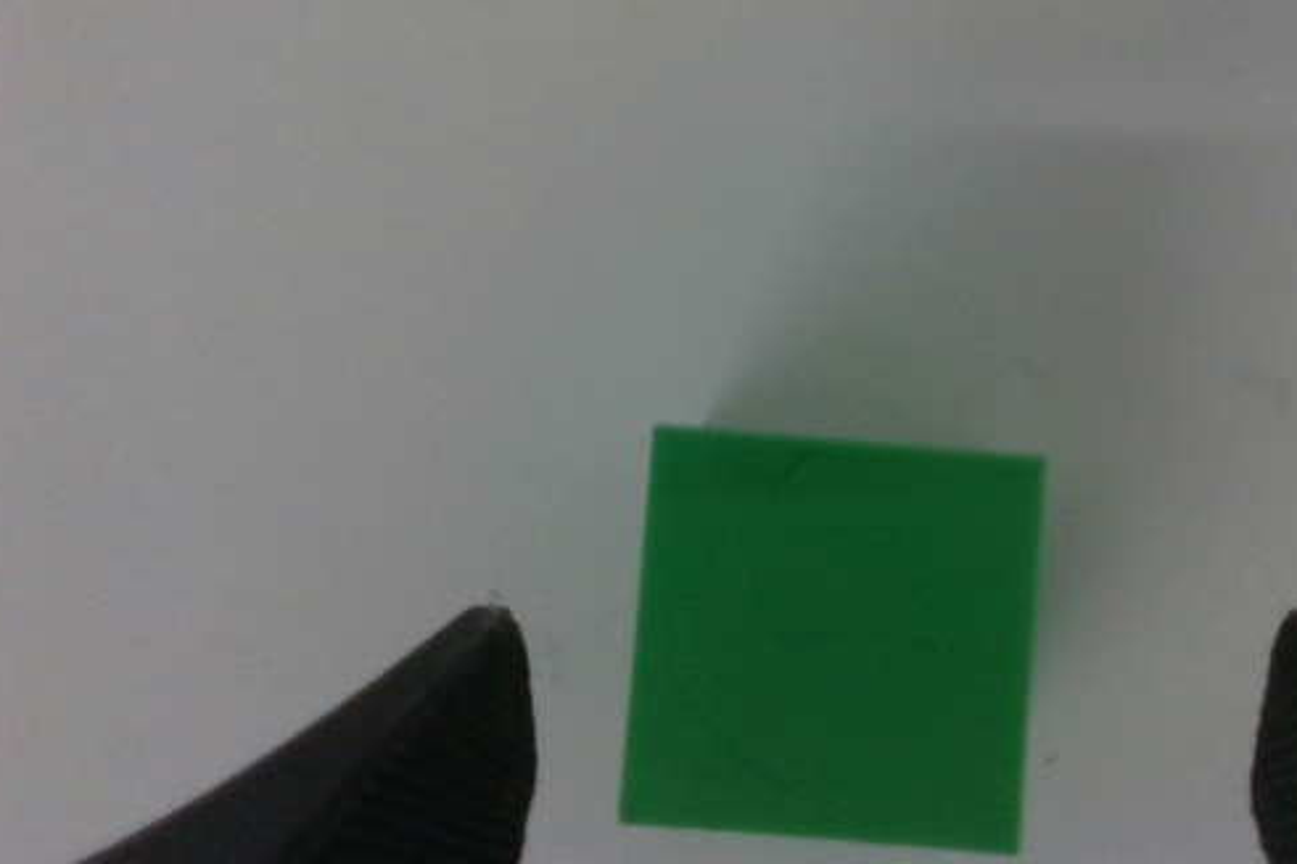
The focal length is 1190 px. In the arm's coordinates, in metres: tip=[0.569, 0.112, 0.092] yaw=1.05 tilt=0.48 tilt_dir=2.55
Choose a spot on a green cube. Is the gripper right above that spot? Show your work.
Green cube: at (841, 550)
Spot straight below the gripper: (864, 686)
Error right in the image ≈ -0.003 m
Error up in the image ≈ 0.017 m
Image right, in the arm's axes = (cos(yaw), sin(yaw)) = (cos(1.05), sin(1.05)) = (0.498, 0.867)
Image up, in the arm's axes = (-sin(yaw), cos(yaw)) = (-0.867, 0.498)
Move = error right × image right + error up × image up = -0.003 × (0.498, 0.867) + 0.017 × (-0.867, 0.498) = (-0.016, 0.006) m
Goal = tip + move = (0.569, 0.112) + (-0.016, 0.006) = (0.553, 0.118) m
Length of the move = √((-0.016)² + 0.006²) = 0.017 m
Lined up (within 0.02 m)? 0.017 < 0.02, so yes
